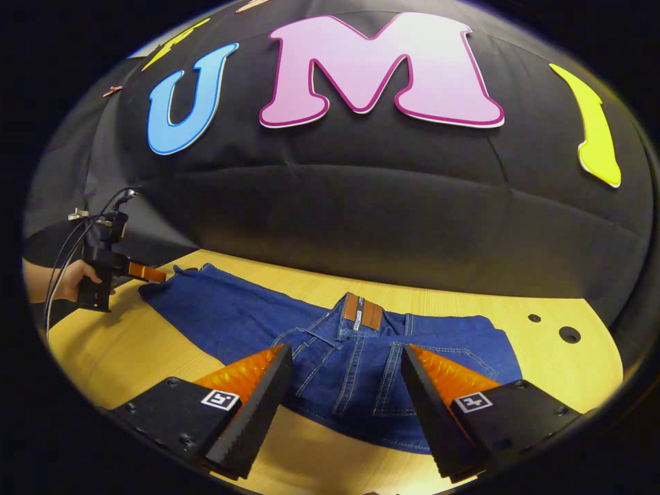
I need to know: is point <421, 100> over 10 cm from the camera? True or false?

True.

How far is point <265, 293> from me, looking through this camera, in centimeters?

38.5 cm.

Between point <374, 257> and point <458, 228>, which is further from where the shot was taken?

Point <374, 257>.

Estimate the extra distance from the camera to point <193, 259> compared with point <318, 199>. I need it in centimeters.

17.7 cm.

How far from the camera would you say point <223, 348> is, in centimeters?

25.7 cm.

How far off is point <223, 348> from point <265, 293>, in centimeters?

14.8 cm.

